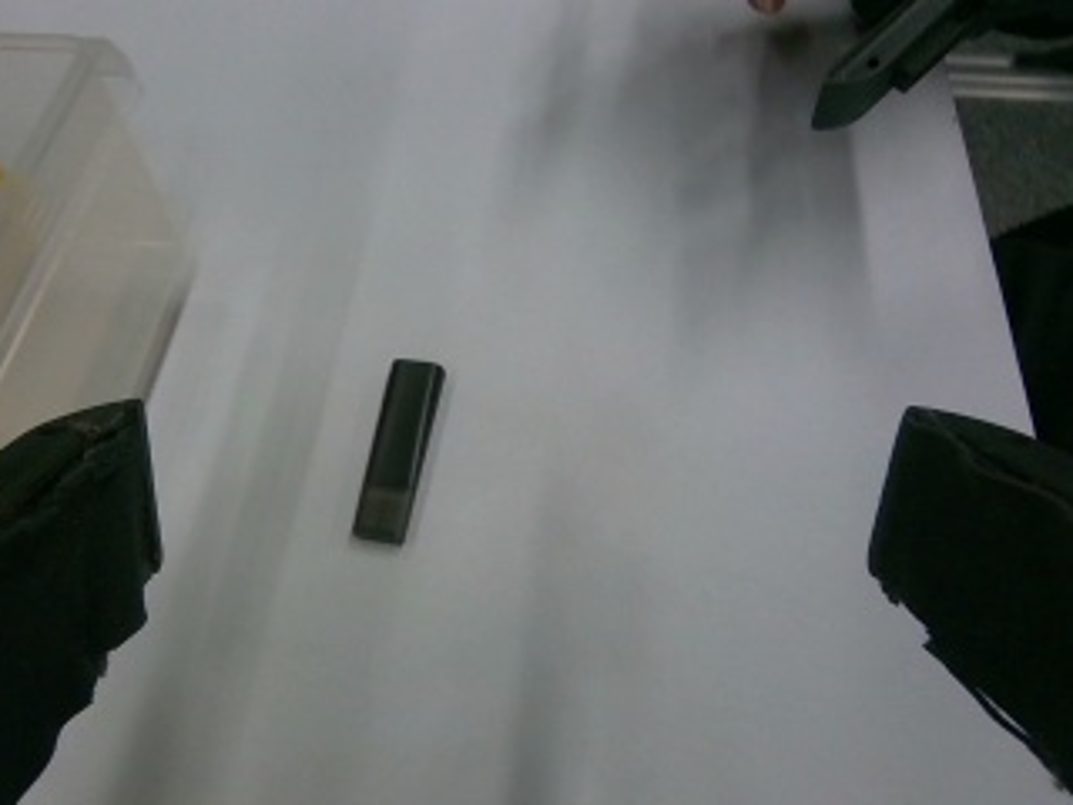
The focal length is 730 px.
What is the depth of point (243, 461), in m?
0.244
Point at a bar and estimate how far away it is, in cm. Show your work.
Pixel: (400, 454)
Endpoints: (376, 542), (419, 362)
Span in the image = √((419 − 376)² + (542 − 362)²) = 185 px
Physical span ≈ 6.1 cm
Distance = focal length × physical span ÷ span in the image = 730 × 6.1 ÷ 185 = 24.1 cm
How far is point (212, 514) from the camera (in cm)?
23.5
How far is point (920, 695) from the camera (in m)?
0.191
